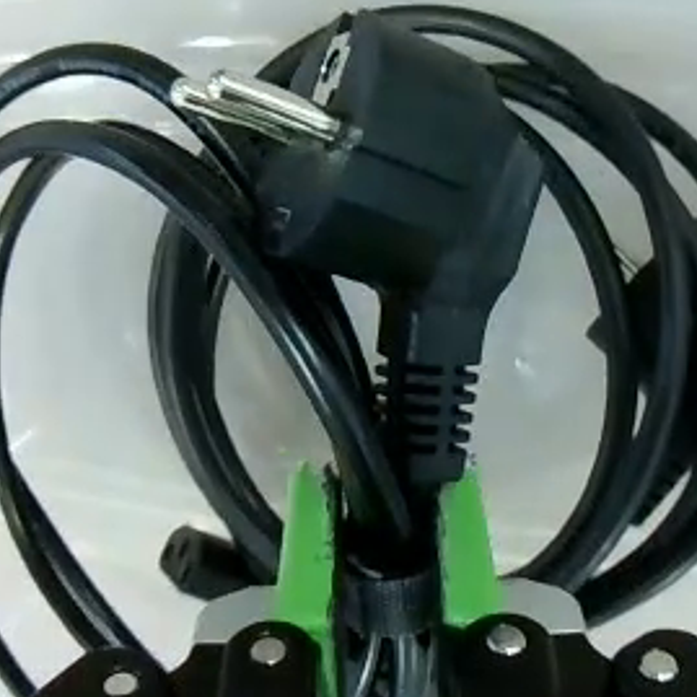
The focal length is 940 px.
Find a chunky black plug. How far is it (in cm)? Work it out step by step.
Pixel: (408, 203)
Opposite edges: (261, 214), (509, 281)
Size in the image = sqrt((509 - 261)^2 + (281 - 214)^2) = 257 px
Real size ≈ 3.6 cm
Depth = focal length * real size / size in the image = 940 * 3.6 / 257 = 13.2 cm
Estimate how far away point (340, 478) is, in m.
0.144
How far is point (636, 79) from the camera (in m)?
0.221
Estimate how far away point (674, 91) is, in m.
0.219
